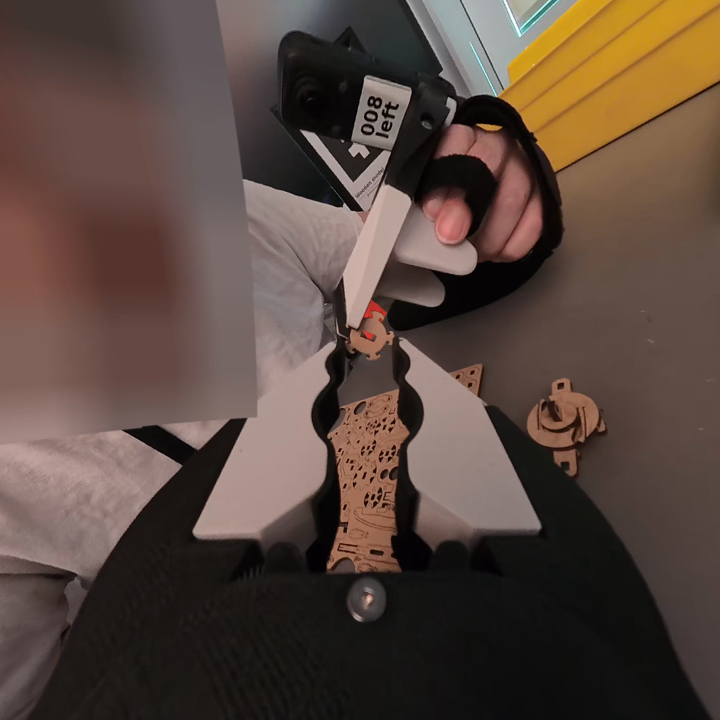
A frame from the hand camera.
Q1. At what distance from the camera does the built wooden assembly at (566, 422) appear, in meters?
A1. Approximately 0.142 m.

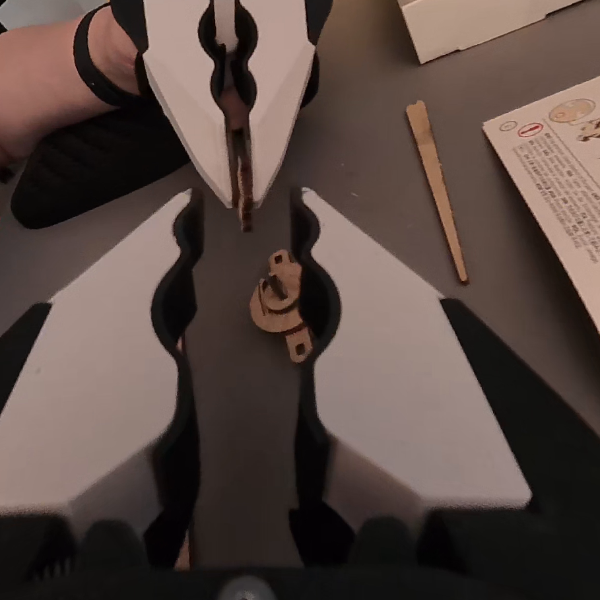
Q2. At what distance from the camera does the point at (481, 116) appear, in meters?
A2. Approximately 0.226 m.

